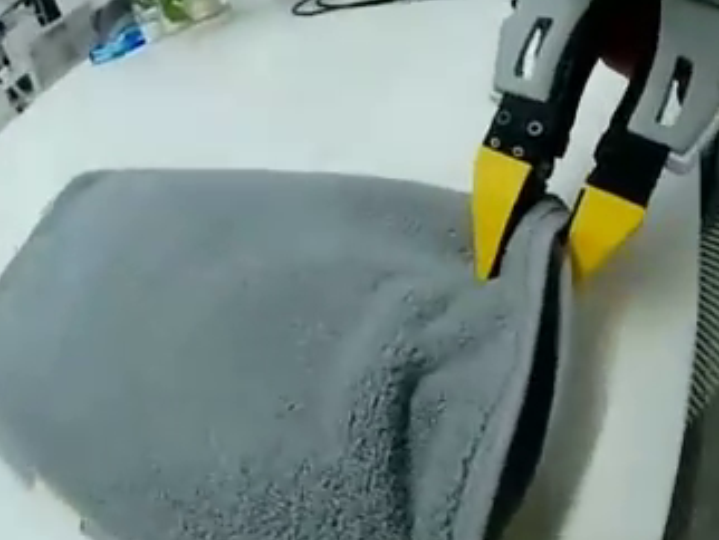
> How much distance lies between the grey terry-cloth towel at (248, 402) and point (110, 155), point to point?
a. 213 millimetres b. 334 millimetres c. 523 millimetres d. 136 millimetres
b.
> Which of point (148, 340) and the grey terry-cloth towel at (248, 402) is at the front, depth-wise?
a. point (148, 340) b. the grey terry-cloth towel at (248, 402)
b.
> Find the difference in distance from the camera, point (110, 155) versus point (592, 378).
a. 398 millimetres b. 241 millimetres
b.
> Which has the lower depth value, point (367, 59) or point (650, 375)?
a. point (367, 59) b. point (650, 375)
b.
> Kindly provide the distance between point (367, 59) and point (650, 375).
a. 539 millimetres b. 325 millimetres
b.
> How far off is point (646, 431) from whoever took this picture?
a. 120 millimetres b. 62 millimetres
a.
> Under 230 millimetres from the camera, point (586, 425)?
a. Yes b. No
a.
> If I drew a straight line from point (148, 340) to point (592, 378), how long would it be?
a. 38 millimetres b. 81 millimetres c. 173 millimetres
c.
